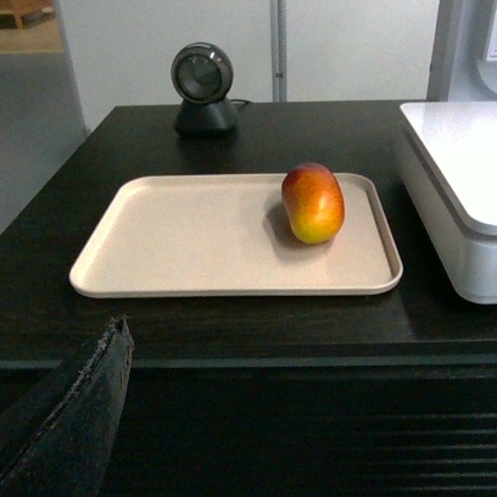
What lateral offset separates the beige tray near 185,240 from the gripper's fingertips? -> Left: 4.2 inches
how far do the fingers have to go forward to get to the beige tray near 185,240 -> Around 13.6 inches
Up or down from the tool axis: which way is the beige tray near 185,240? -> Down
